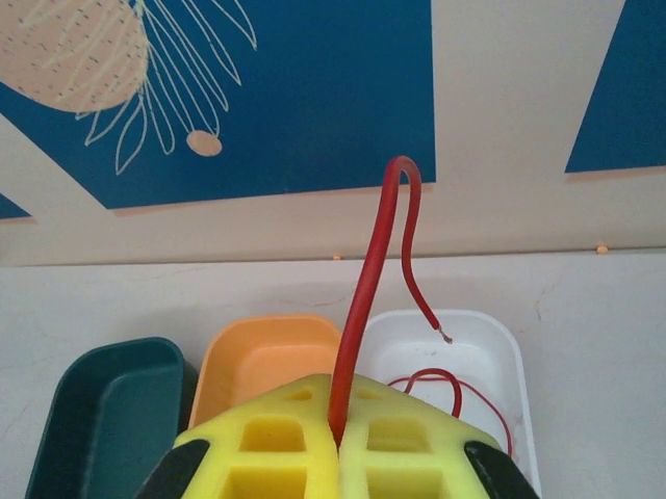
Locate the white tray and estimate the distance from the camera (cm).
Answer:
(505, 337), 39.4 cm

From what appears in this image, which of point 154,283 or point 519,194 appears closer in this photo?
point 519,194

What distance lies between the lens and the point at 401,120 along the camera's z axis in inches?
14.32

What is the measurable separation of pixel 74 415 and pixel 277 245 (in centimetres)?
31.8

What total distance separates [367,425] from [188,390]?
434 mm

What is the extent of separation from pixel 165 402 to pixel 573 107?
1.754 ft

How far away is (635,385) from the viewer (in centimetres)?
40.1

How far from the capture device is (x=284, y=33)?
30.5 centimetres

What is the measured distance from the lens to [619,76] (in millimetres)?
308

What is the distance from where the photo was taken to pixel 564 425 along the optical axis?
0.397 metres

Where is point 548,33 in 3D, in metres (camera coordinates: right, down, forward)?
(0.154, -0.153, 0.287)

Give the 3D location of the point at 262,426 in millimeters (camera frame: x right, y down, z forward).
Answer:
(-12, 31, 72)

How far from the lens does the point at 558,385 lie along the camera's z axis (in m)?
0.416

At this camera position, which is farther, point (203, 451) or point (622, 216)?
point (622, 216)

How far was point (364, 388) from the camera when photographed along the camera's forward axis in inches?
3.27

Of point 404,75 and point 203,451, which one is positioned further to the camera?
point 404,75

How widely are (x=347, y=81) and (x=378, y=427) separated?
0.314 metres

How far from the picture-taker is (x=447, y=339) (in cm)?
45.1

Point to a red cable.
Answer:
(369, 282)
